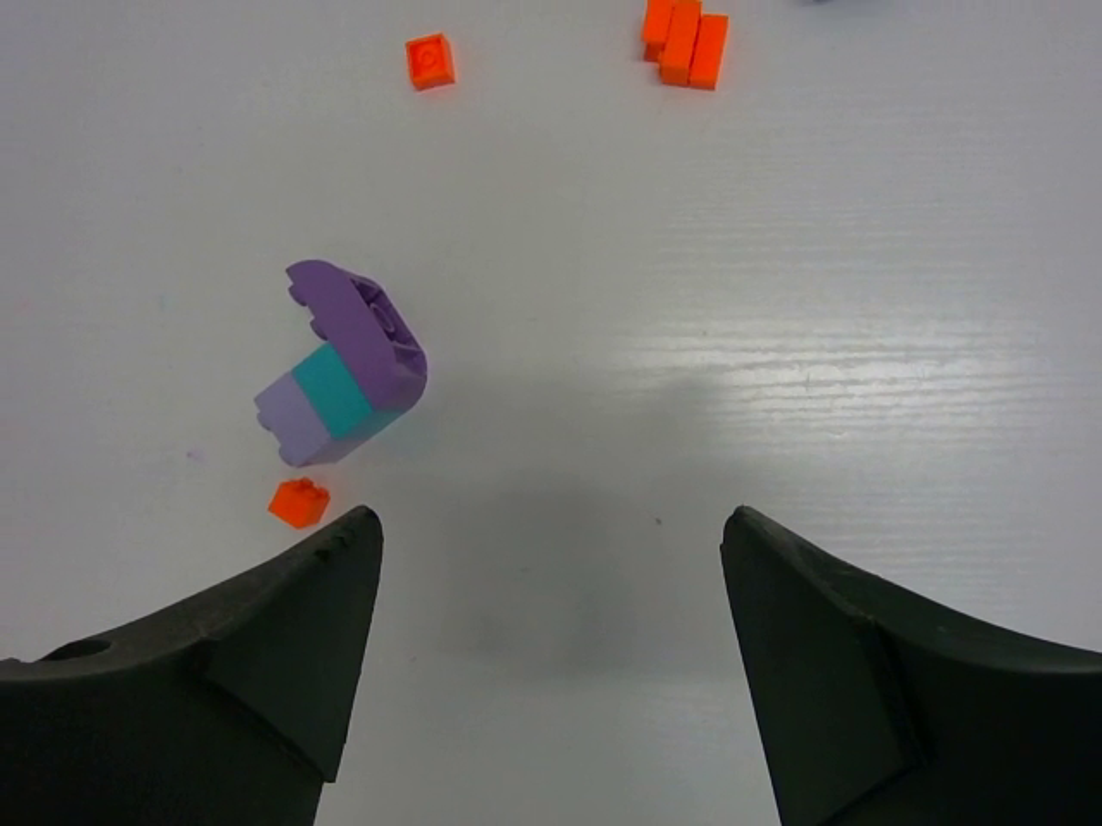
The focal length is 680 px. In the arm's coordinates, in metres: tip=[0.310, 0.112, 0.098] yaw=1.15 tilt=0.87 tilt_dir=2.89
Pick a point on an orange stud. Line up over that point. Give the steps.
Orange stud: at (300, 503)
Spot straight below the gripper: (610, 481)
Offset right in the image ≈ -0.122 m
Offset up in the image ≈ -0.009 m
Image right, in the arm's axes = (cos(yaw), sin(yaw)) = (cos(1.15), sin(1.15)) = (0.408, 0.913)
Image up, in the arm's axes = (-sin(yaw), cos(yaw)) = (-0.913, 0.408)
Move = offset right × image right + offset up × image up = -0.122 × (0.408, 0.913) + (-0.009) × (-0.913, 0.408) = (-0.042, -0.115) m
Target = tip + move = (0.310, 0.112) + (-0.042, -0.115) = (0.268, -0.003) m
Distance to move = √((-0.042)² + (-0.115)²) = 0.122 m
Lined up before the move (within 0.02 m)? 0.122 ≥ 0.02, so no
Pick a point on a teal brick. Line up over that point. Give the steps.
Teal brick: at (322, 377)
Spot straight below the gripper: (610, 481)
Offset right in the image ≈ -0.101 m
Offset up in the image ≈ 0.039 m
Image right, in the arm's axes = (cos(yaw), sin(yaw)) = (cos(1.15), sin(1.15)) = (0.408, 0.913)
Image up, in the arm's axes = (-sin(yaw), cos(yaw)) = (-0.913, 0.408)
Move = offset right × image right + offset up × image up = -0.101 × (0.408, 0.913) + 0.039 × (-0.913, 0.408) = (-0.077, -0.076) m
Target = tip + move = (0.310, 0.112) + (-0.077, -0.076) = (0.233, 0.036) m
Distance to move = √((-0.077)² + (-0.076)²) = 0.108 m
Lined up before the move (within 0.02 m)? 0.108 ≥ 0.02, so no
